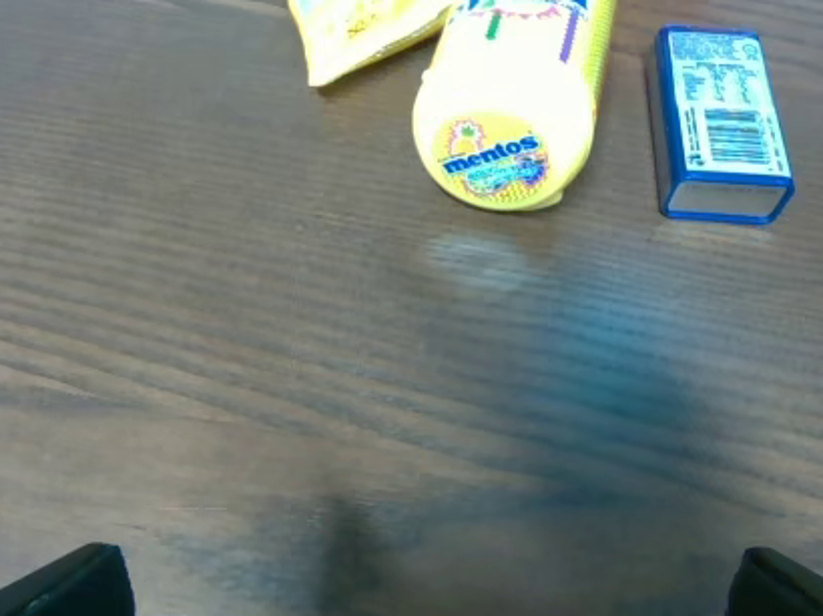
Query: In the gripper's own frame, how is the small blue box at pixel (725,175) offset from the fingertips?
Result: 9.8 centimetres to the right, then 3.1 centimetres up, then 14.4 centimetres forward
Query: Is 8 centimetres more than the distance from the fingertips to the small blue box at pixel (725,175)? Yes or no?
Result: No
